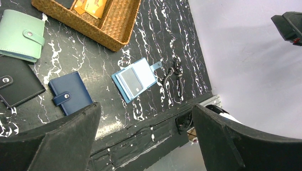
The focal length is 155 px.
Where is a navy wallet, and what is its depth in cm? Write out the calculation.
Pixel: (69, 92)
Opposite edges: (53, 100), (84, 85)
Apparent span = √((84 - 53)² + (100 - 85)²) = 34 px
True span ≈ 8.2 cm
Depth = focal length · true span / apparent span = 155 · 8.2 / 34 = 37.4 cm
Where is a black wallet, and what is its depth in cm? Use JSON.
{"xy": [16, 83], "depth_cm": 32.2}
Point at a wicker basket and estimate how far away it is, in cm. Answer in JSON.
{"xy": [89, 30], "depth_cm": 42.0}
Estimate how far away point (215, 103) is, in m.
0.85
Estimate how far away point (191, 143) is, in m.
0.67
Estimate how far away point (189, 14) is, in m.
0.84
